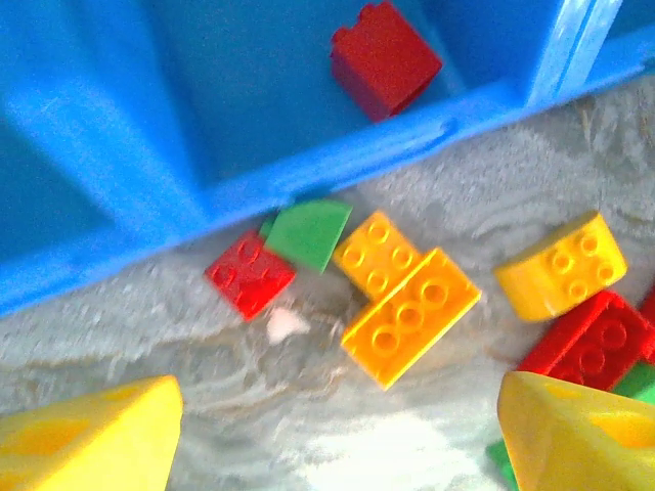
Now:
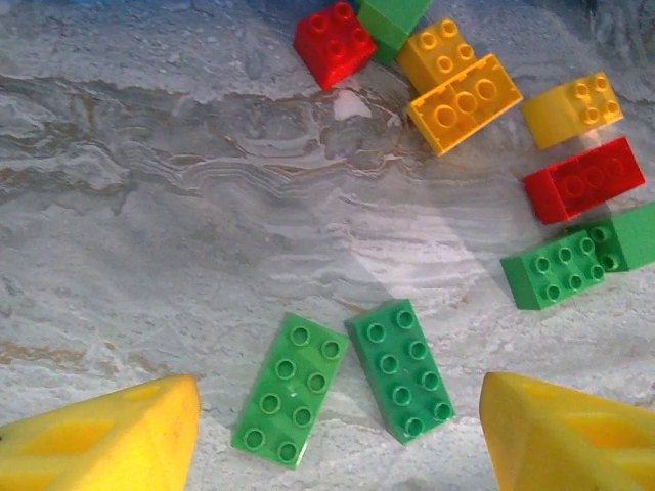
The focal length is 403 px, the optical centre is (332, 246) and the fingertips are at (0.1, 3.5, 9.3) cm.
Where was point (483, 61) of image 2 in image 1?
[426, 262]
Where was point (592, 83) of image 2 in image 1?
[576, 246]
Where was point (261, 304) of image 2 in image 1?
out of view
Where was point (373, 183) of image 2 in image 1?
[322, 404]
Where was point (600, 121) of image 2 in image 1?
[590, 292]
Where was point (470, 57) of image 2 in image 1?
[409, 262]
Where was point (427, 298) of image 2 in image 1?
out of view
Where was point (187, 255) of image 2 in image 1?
out of view
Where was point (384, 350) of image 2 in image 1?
out of view
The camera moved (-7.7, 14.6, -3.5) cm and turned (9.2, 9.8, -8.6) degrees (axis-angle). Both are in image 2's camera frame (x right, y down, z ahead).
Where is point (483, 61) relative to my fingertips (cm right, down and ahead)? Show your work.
Match in image 1: (426, 262)
Lens distortion: small
Corrected for the turn = (426, 262) rotated by (-9.2, -9.8, 8.6) degrees = (349, 335)
Shift in y = 335 − 61 = 274 px
Pixels from centre = 335 − 246 = 89 px
Depth = (focal length × move down − pixels from centre × move ahead) / shift = (403 × 14.6 − 89 × (-3.5)) / 274 = (5883.8 − (-311.5)) / 274 = 6195.3 / 274 = 22.6 cm
Right of the camera ≈ 8.6 cm
Down from the camera ≈ -10.5 cm
Offset = (right, down, depth) − fingertips = (8.6, -10.5, 22.6) − (0.1, 3.5, 9.3) = (8.5, -14.0, 13.3) cm
Would closing now pinch that exact spot? no
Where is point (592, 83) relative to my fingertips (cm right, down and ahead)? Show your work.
Match in image 1: (576, 246)
Lens distortion: small
Corrected for the turn = (576, 246) rotated by (-9.2, -9.8, 8.6) degrees = (486, 338)
Shift in y = 338 − 83 = 255 px
Pixels from centre = 338 − 246 = 92 px
Depth = (focal length × move down − pixels from centre × move ahead) / shift = (403 × 14.6 − 92 × (-3.5)) / 255 = (5883.8 − (-322)) / 255 = 6205.8 / 255 = 24.3 cm
Right of the camera ≈ 15.9 cm
Down from the camera ≈ -10.0 cm
Offset = (right, down, depth) − fingertips = (15.9, -10.0, 24.3) − (0.1, 3.5, 9.3) = (15.8, -13.5, 15.0) cm
Would closing now pinch that exact spot? no
